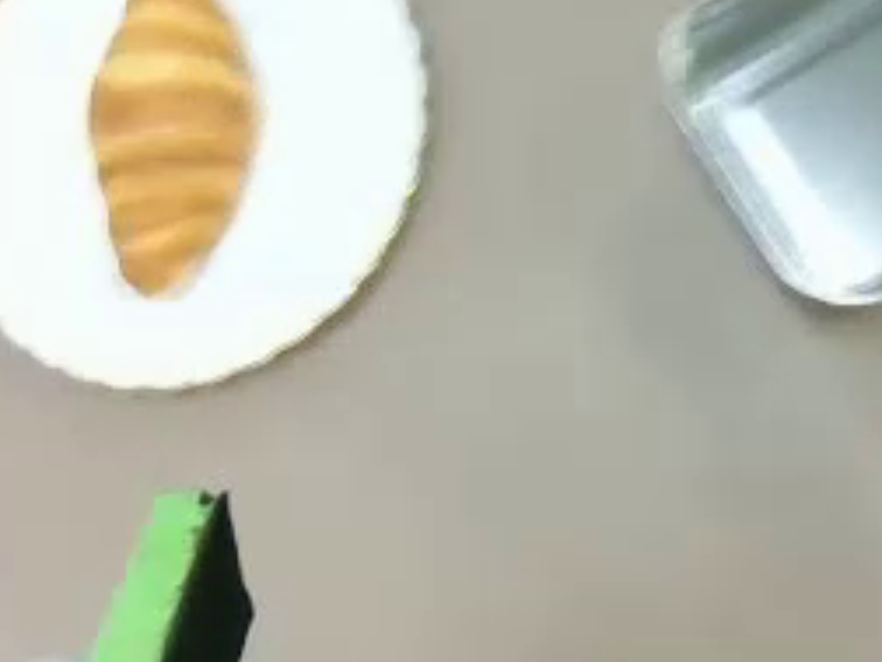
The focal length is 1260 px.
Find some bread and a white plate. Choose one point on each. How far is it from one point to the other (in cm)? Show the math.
Bread: pixel (173, 96), depth ≈ 48.5 cm
White plate: pixel (320, 12), depth ≈ 52.8 cm
Difference in the image plane ≈ 6.4 cm
Depth difference = 52.8 − 48.5 = 4.3 cm
Straight-line distance = √(difference in the image plane² + depth difference²) = √(6.4² + 4.3²) = 7.7 cm
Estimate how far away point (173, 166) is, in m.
0.486
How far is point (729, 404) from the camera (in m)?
0.463
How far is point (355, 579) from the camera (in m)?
0.465
